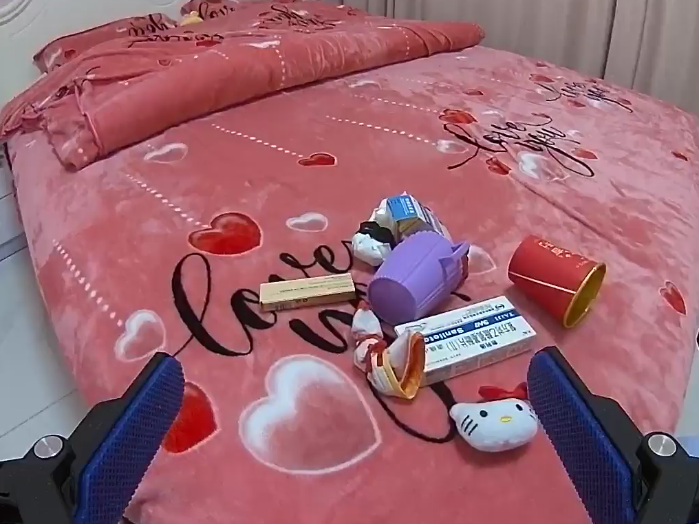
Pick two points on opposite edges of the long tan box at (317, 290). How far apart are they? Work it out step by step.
Actual size: about 9.0 cm
Endpoints: (259, 298), (355, 286)
Size in the image = sqrt((355 - 259)^2 + (298 - 286)^2) = 97 px
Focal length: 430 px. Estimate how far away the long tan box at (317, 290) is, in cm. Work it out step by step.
Depth = focal length * actual size / size in the image = 430 * 9.0 / 97 = 39.9 cm
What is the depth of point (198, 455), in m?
0.260
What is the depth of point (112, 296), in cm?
39.8
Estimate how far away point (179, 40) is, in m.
1.158
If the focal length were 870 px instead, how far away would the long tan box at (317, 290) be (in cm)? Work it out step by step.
Depth = focal length * actual size / size in the image = 870 * 9.0 / 97 = 80.7 cm
